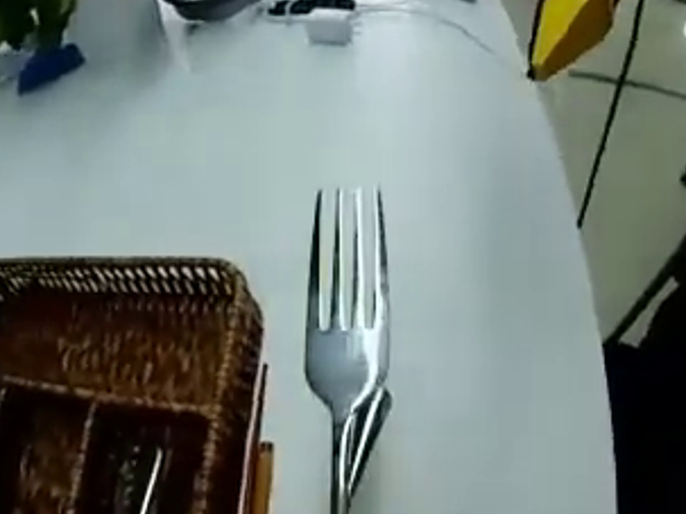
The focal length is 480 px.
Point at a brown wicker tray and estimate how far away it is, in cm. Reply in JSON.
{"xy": [50, 363], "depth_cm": 31.8}
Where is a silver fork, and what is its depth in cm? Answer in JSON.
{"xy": [347, 329], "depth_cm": 14.1}
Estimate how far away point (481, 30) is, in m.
0.517
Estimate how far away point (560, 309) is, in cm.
32.0
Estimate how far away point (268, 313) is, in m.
0.334
